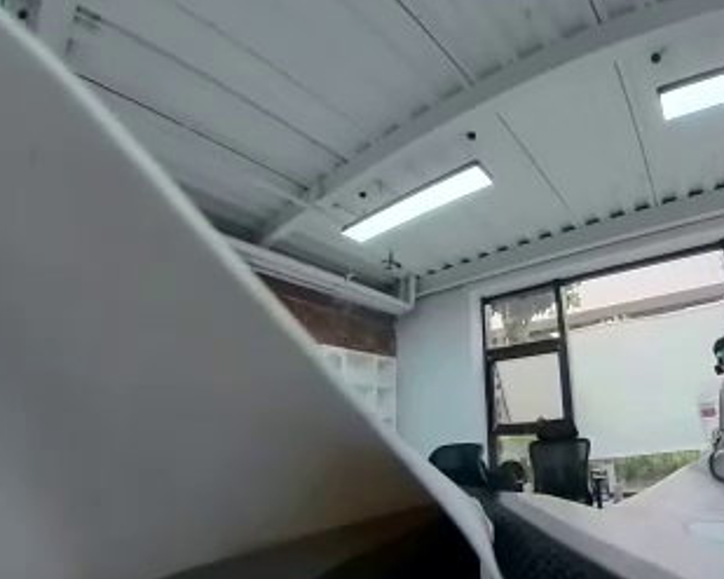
distance from camera to the spot at pixel (x=404, y=165)? Use feet. No need to be exact. Tell me briefly.
=> Maybe 8 ft.
i need the depth for the spot at pixel (x=626, y=261)
Use feet. No need to be exact. Tell me briefly.
=> 9 ft.
Next, the distance between the spot at pixel (x=207, y=212) and the spot at pixel (x=626, y=261). Use feet. No need to be exact. Tell me briefly.
=> Just about 13 ft.
What depth does the camera see the spot at pixel (x=207, y=212) at? Use feet. No need to be exact. Tell me briefly.
=> Approximately 10 ft.
Looking at this photo, what's the depth of the spot at pixel (x=415, y=179)? Use feet. No need to be exact. Answer in a sentence.
=> It's 8 ft away.
